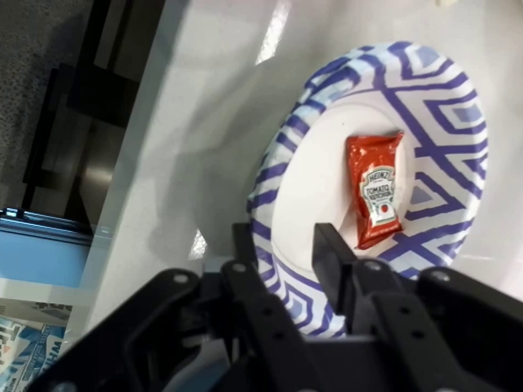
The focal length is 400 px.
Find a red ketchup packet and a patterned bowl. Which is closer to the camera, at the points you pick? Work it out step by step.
Red ketchup packet: at (369, 148), depth ≈ 21.1 cm
Patterned bowl: at (391, 87), depth ≈ 18.6 cm
Comparison: 18.6 < 21.1
Closer to the camera: patterned bowl
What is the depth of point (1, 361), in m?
0.281
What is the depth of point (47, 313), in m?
0.284
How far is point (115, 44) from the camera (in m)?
0.265
